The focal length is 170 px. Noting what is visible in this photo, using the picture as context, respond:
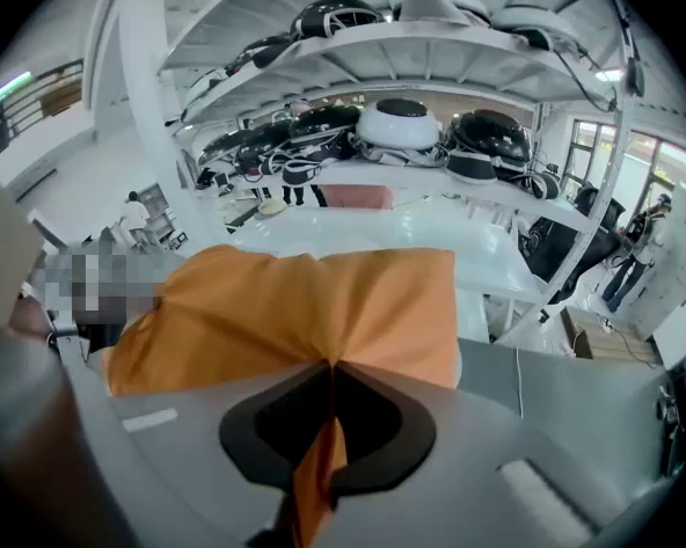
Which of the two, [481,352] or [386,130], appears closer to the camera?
[386,130]

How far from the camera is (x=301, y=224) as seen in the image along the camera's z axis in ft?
3.773

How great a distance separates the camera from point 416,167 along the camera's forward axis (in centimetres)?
49.6

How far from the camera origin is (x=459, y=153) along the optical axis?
0.380 meters

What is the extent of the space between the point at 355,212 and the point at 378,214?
170 mm

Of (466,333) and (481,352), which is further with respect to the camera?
(466,333)

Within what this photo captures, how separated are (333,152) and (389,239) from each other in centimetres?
49.9

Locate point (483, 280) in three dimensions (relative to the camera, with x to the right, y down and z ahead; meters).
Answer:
(0.580, 0.026, 0.616)

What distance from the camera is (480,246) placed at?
0.777 m

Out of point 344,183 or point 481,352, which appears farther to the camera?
point 481,352

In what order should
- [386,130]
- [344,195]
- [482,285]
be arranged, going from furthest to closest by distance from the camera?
[344,195]
[482,285]
[386,130]

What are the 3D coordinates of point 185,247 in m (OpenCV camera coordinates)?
(-2.806, -0.499, 2.459)

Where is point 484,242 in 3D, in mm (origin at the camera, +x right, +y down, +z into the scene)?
(763, -171, 796)

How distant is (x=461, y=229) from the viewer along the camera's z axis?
905 millimetres

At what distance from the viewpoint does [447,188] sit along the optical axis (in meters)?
0.436

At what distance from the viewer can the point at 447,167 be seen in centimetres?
43.5

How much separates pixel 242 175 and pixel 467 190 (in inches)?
35.24

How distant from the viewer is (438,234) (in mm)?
890

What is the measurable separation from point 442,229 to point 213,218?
1.544 meters

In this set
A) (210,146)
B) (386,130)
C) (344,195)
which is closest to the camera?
(386,130)

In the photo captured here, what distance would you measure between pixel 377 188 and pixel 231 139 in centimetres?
101.0

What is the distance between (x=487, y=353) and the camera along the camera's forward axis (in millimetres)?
740

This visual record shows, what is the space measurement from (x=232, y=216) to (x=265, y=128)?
34.96 inches
